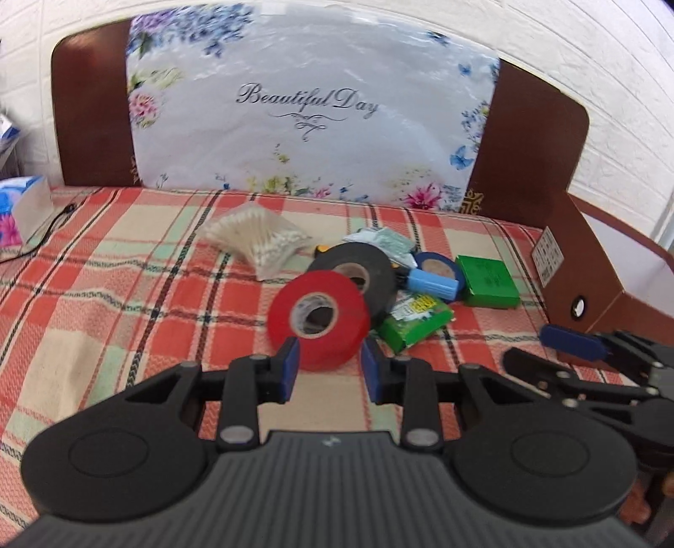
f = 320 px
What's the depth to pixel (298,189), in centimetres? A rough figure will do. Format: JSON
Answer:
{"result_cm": 41}
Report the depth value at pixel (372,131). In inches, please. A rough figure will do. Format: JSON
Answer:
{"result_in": 14}
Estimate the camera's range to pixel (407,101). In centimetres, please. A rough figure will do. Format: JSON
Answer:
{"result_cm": 33}
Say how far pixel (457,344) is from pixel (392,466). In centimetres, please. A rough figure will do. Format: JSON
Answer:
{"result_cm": 22}
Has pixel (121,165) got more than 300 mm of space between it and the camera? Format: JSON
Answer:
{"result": true}
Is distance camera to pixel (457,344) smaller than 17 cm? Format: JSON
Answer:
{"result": false}
